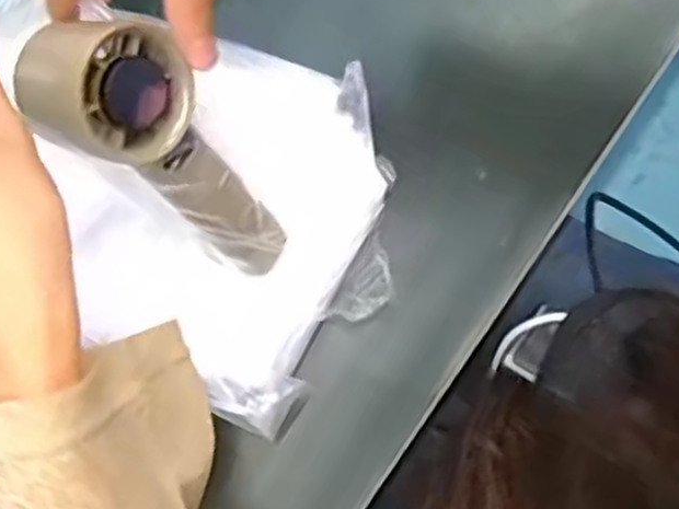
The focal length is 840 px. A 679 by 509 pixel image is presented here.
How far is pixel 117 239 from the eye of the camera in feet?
1.43

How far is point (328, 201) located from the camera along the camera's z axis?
18.40 inches

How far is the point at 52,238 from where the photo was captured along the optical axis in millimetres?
280

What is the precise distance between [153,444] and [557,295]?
32.8cm

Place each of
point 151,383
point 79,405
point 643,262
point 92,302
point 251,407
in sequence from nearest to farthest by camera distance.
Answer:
point 79,405, point 151,383, point 251,407, point 92,302, point 643,262

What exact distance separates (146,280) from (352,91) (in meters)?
0.15

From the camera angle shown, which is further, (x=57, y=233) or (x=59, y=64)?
(x=59, y=64)

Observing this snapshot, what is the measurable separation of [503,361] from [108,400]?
0.26 m

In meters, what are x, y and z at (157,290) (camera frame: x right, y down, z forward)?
(-0.097, 0.019, 0.441)

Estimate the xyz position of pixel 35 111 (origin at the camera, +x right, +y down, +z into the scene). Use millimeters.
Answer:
(-129, -61, 350)

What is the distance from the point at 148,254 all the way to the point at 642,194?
38.97 inches

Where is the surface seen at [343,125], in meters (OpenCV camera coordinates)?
(0.002, -0.072, 0.473)

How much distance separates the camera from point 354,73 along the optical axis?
1.529 ft

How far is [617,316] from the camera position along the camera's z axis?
0.45 meters

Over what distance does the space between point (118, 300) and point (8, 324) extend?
0.17 metres

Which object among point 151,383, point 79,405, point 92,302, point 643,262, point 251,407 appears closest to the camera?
point 79,405

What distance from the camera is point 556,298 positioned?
1.863 feet

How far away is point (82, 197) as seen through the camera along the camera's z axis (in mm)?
428

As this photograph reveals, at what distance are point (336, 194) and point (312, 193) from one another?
14 millimetres

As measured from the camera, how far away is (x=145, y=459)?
1.041ft

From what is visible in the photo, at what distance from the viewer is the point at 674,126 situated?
1222 mm

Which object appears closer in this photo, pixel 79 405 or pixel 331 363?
pixel 79 405
